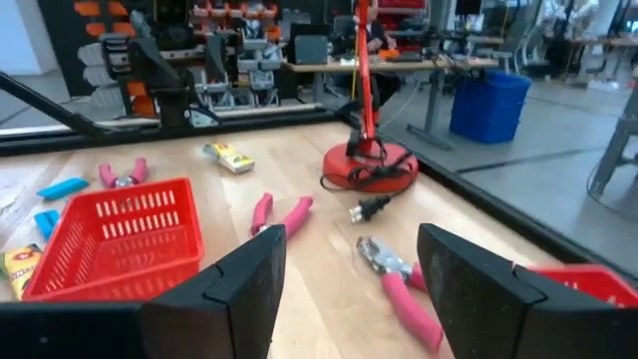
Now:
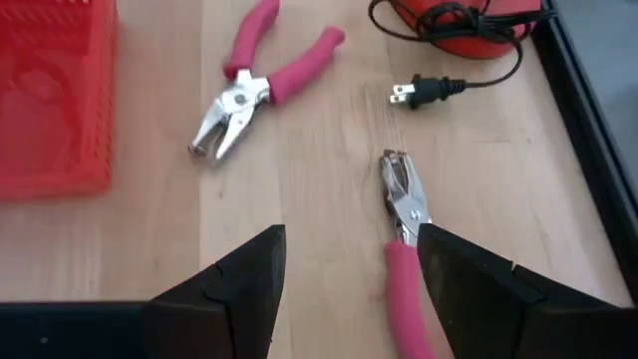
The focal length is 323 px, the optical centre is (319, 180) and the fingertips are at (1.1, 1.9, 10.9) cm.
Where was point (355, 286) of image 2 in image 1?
[371, 315]
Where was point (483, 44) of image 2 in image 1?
[391, 180]
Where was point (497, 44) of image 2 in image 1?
[399, 178]
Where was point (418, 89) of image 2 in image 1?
[363, 206]
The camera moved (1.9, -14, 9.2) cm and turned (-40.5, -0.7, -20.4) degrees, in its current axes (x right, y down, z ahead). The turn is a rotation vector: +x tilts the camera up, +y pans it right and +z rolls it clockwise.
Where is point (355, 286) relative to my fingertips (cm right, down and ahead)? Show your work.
In image 1: (371, 315)
Lens distortion: small
Corrected for the turn = (371, 315) rotated by (40.5, 0.7, 20.4) degrees = (365, 91)
Shift in y = 91 − 286 = -195 px
Pixels from centre = 91 − 180 = -89 px
Depth = (focal length × move down − pixels from centre × move ahead) ÷ shift = (323 × (-14) − (-89) × 9.2) ÷ (-195) = (-4522 − (-818.8)) ÷ (-195) = -3703.2 ÷ (-195) = 19.0 cm
Right of the camera = (x − centre x) × depth ÷ focal length = (355 − 319) × 19.0 ÷ 323 = 2.1 cm
Down from the camera = (y − centre y) × depth ÷ focal length = (286 − 180) × 19.0 ÷ 323 = 6.2 cm
Offset = (right, down, depth) − fingertips = (2.1, 6.2, 19.0) − (1.1, 1.9, 10.9) = (1.0, 4.3, 8.1) cm
Between the fingers? no
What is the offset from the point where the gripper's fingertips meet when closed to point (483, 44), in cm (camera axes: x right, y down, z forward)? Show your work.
In image 1: (391, 180)
Lens distortion: small
Corrected for the turn = (391, 180) rotated by (40.5, 0.7, 20.4) degrees = (458, -50)
Shift in y = -50 − 44 = -94 px
Pixels from centre = -50 − 180 = -230 px
Depth = (focal length × move down − pixels from centre × move ahead) ÷ shift = (323 × (-14) − (-230) × 9.2) ÷ (-94) = (-4522 − (-2116)) ÷ (-94) = -2406 ÷ (-94) = 25.6 cm
Right of the camera ≈ 13.2 cm
Down from the camera ≈ -10.9 cm
Offset = (right, down, depth) − fingertips = (13.2, -10.9, 25.6) − (1.1, 1.9, 10.9) = (12.1, -12.8, 14.7) cm
Between the fingers? no
